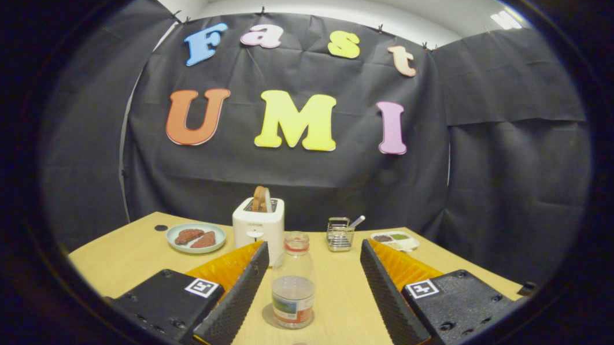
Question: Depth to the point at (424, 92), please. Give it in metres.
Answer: Roughly 0.86 metres.

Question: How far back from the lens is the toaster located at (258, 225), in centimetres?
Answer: Roughly 40 centimetres.

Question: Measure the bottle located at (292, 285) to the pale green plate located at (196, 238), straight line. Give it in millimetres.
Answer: Roughly 474 millimetres.

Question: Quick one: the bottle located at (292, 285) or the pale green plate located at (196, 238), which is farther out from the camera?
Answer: The pale green plate.

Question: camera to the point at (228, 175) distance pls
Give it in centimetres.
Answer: Roughly 73 centimetres.

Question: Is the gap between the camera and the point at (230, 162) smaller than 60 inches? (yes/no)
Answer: Yes.

